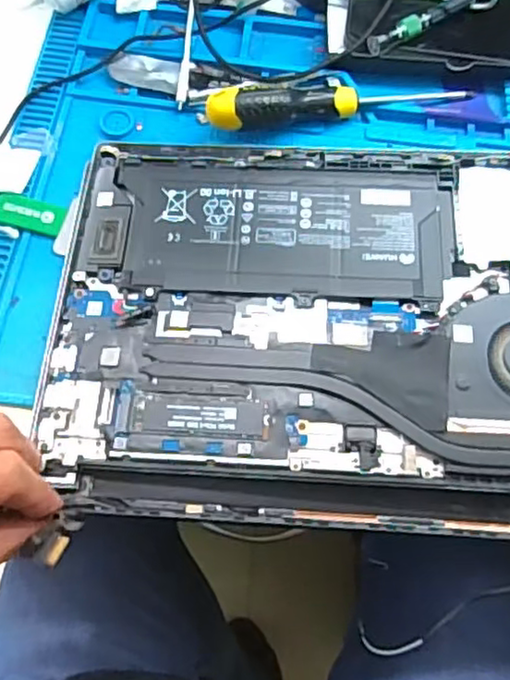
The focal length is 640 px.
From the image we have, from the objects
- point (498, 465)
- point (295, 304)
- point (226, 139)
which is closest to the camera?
point (498, 465)

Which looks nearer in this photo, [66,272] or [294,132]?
[66,272]

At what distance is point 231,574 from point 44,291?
765 millimetres

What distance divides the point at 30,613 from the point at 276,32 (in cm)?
50.9

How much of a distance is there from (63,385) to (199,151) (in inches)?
7.04

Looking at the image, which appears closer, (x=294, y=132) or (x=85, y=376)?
(x=85, y=376)

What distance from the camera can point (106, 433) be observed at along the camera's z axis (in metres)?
0.36

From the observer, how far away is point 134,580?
0.58 metres

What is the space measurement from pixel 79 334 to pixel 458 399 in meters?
0.22

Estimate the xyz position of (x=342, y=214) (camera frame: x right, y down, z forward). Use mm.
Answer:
(55, -79, 400)

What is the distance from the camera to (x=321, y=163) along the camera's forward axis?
1.372 feet

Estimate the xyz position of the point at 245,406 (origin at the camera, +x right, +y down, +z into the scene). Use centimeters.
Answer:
(-0.5, 3.6, 36.0)

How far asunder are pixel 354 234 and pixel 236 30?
0.21 m

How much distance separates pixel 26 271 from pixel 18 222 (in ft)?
0.12

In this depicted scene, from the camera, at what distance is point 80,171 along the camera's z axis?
17.04 inches

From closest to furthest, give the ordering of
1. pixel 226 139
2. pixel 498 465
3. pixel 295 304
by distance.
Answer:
pixel 498 465
pixel 295 304
pixel 226 139

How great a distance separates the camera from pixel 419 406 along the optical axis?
353 mm

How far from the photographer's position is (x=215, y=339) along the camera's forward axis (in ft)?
1.23

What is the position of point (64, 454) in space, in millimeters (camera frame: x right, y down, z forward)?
(-104, 62, 358)

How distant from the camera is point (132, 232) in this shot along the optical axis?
1.317 ft

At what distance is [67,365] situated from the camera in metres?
0.37

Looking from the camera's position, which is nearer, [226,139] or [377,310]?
[377,310]

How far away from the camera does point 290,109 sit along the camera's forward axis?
42.7 centimetres
